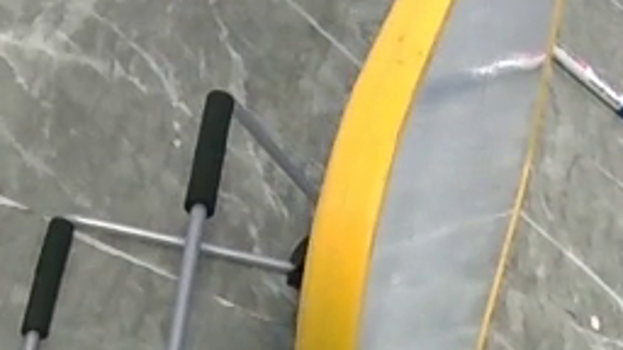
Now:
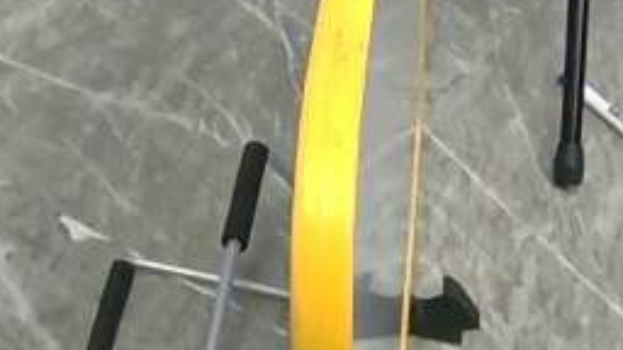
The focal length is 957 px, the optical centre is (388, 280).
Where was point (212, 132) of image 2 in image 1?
[131, 76]
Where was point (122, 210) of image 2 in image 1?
[35, 171]
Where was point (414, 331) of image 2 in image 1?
hidden
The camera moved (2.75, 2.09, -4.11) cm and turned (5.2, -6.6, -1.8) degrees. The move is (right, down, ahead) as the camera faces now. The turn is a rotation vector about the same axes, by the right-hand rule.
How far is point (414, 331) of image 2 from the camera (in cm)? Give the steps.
Match in image 1: hidden, so can't triangulate
Estimated depth ≈ 47.7 cm
